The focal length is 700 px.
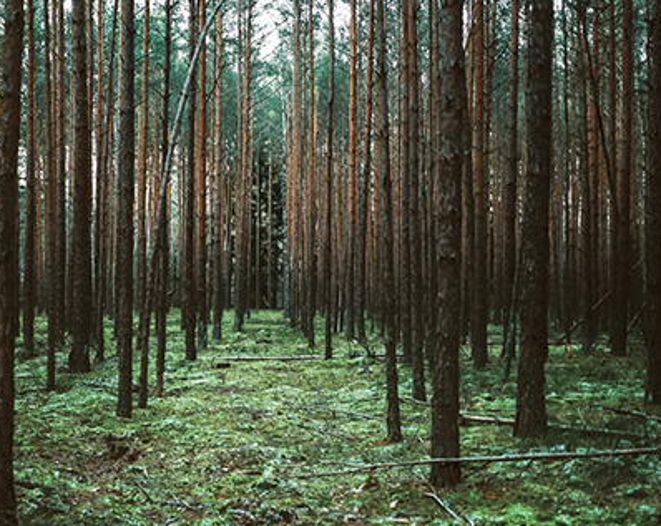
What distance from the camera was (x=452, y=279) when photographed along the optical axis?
6.12 metres

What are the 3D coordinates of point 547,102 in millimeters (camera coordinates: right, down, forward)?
(2229, -1675, 7581)

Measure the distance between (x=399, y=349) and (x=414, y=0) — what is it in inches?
387

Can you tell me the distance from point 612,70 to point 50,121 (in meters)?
11.9

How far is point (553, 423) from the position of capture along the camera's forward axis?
322 inches

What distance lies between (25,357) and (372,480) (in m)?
10.9

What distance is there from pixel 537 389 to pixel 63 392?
7.21 meters

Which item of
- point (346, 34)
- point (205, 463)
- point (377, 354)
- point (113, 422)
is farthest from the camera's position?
point (346, 34)

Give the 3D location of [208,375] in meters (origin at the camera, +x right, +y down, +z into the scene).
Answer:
(-2.30, 2.12, 13.05)

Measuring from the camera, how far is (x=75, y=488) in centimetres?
611

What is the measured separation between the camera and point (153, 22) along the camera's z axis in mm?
30645

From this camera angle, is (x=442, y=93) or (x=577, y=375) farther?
(x=577, y=375)

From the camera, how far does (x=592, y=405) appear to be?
30.1ft

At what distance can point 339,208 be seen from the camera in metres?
29.7

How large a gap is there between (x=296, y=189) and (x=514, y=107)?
56.3 ft

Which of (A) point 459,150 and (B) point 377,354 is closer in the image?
(A) point 459,150

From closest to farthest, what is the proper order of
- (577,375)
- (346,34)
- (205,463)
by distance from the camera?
(205,463)
(577,375)
(346,34)

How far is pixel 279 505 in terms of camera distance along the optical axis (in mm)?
6015

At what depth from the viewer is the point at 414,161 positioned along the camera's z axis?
34.4ft

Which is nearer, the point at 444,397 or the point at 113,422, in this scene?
the point at 444,397

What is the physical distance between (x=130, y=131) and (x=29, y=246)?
748 centimetres

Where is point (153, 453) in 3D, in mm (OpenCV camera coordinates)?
(-1952, 2106, 7592)

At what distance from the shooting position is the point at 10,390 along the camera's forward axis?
4558mm
